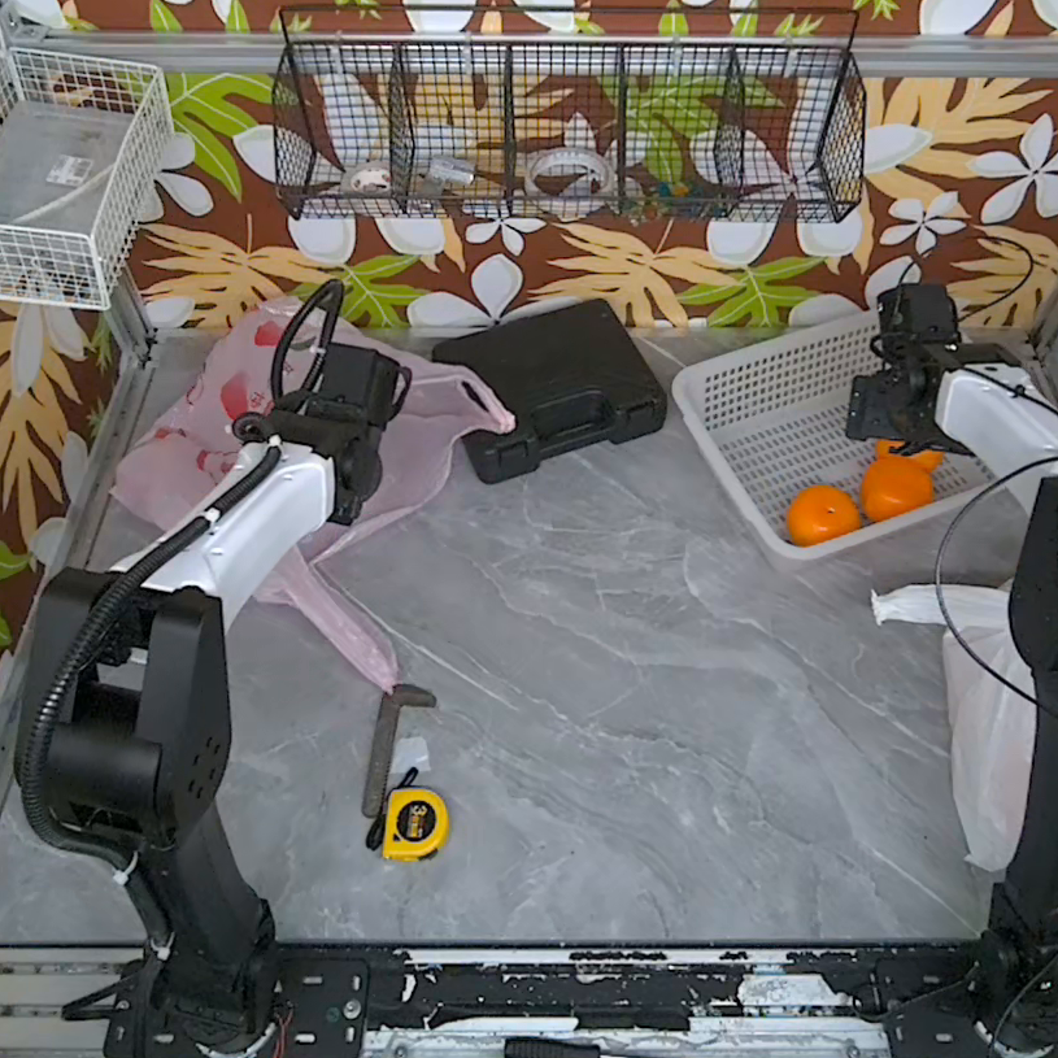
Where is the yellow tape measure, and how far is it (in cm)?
(417, 827), 82.3 cm
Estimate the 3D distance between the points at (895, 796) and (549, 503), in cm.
45.2
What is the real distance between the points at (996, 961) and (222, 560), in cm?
60.0
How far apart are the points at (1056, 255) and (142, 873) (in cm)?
117.0
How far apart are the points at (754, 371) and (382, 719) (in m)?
0.55
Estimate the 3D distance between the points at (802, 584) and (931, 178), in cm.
49.2
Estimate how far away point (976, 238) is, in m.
1.15
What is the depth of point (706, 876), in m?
0.82
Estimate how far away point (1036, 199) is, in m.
1.12
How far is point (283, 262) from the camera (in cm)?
117.8
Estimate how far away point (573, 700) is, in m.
0.93
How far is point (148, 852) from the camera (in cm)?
51.1
